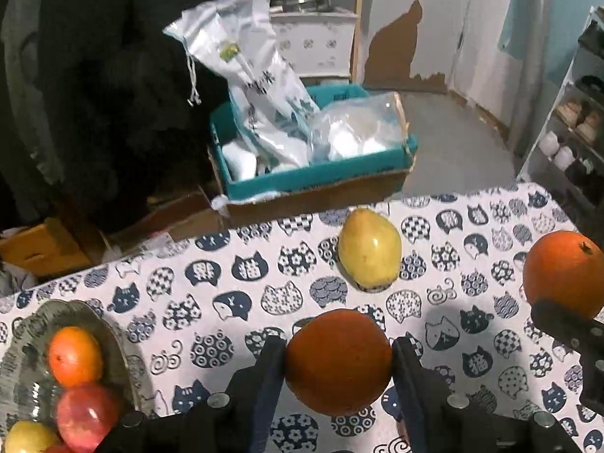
(1) Is the yellow pear a place that the teal box located at (314, 175) reaches by moving closer to the camera or farther from the camera?
[a] farther
[b] closer
Solution: b
(2) With respect to the picture, does the teal box located at (314, 175) head down or up to reach the yellow pear?
[a] up
[b] down
Solution: b
(3) Is the yellow pear over 100mm across?
[a] Yes
[b] No
Solution: b
